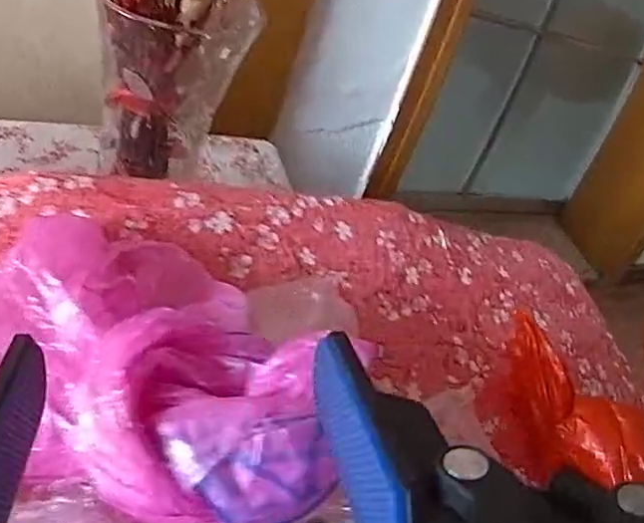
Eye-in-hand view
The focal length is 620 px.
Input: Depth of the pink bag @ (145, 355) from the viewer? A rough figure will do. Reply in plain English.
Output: It's 7 inches away.
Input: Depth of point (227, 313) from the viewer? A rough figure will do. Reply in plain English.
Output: It's 9 inches away.
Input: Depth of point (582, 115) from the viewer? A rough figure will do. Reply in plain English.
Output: It's 64 inches away.
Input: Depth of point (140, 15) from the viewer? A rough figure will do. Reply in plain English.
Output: It's 16 inches away.
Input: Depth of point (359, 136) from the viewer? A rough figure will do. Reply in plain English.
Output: It's 39 inches away.
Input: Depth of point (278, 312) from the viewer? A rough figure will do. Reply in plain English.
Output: It's 11 inches away.
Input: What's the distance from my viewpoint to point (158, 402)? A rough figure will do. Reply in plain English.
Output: The camera is 6 inches from point (158, 402).
